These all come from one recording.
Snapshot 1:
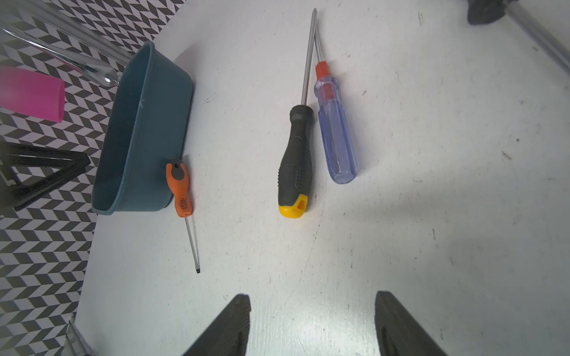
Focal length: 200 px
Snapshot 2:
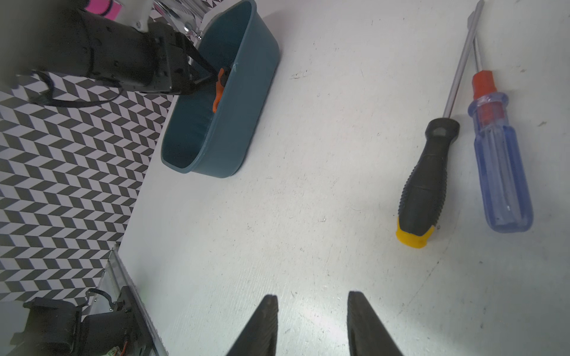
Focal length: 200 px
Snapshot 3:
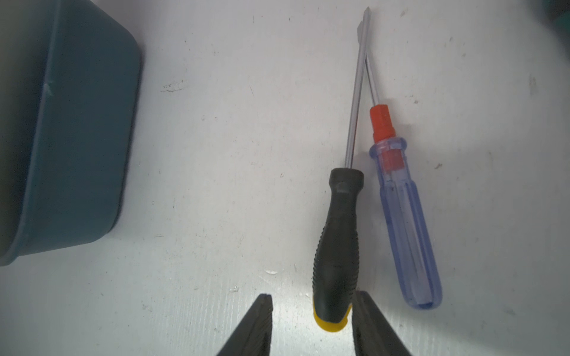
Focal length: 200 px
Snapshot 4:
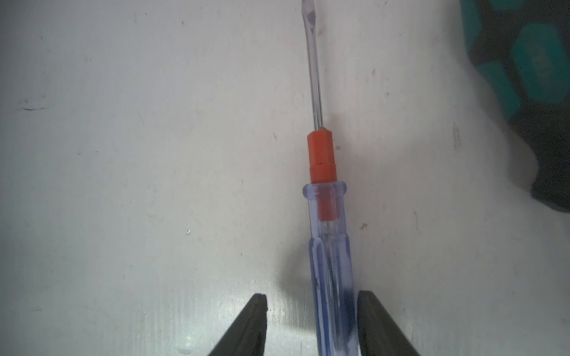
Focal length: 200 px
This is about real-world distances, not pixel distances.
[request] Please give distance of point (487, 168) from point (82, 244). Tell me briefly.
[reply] Close to 9.5 inches.
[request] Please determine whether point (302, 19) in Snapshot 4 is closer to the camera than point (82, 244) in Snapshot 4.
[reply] yes
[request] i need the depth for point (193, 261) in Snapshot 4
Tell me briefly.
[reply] Depth: 4.7 inches.
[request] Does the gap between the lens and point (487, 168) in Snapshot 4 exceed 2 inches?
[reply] yes
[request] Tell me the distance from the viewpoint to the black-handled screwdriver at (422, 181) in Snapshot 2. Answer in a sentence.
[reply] It's about 5.2 inches away.
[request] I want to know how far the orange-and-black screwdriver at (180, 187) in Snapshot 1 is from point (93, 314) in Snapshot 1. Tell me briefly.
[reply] Around 15.2 inches, point to point.
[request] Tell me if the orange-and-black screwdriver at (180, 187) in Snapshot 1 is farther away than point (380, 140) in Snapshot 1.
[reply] yes
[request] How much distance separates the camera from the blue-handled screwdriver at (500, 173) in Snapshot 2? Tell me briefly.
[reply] Maybe 4.5 inches.
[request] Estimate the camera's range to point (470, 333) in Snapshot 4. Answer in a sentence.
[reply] It's 3.6 inches away.
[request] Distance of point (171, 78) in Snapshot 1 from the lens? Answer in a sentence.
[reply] The depth is 11.4 inches.
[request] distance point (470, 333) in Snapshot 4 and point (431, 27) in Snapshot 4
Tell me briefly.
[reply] Roughly 5.3 inches in a straight line.
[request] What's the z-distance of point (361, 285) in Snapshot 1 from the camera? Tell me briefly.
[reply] 5.1 inches, roughly.
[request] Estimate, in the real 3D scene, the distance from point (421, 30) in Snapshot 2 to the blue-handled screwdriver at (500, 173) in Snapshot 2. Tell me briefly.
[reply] Around 5.7 inches, point to point.
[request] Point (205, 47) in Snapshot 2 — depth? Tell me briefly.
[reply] 13.9 inches, roughly.
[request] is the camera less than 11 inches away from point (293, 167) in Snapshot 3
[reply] yes
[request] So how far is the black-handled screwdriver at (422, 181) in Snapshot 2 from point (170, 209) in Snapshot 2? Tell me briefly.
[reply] Estimated: 16.9 inches.
